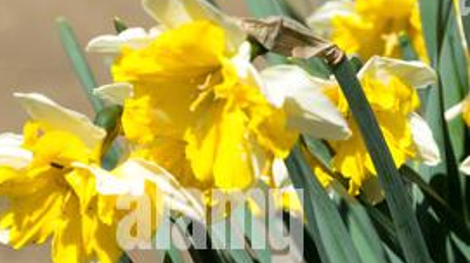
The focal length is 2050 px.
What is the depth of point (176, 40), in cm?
73.7
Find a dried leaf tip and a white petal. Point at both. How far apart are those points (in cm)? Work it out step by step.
Dried leaf tip: at (290, 38), depth ≈ 74.6 cm
White petal: at (186, 7), depth ≈ 74.2 cm
Difference in the image plane ≈ 3.9 cm
Depth difference = 74.6 - 74.2 = 0.4 cm
Total distance = √(difference in the image plane² + depth difference²) = √(3.9² + 0.4²) = 3.9 cm
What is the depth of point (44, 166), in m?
0.797
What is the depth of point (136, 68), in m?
0.744
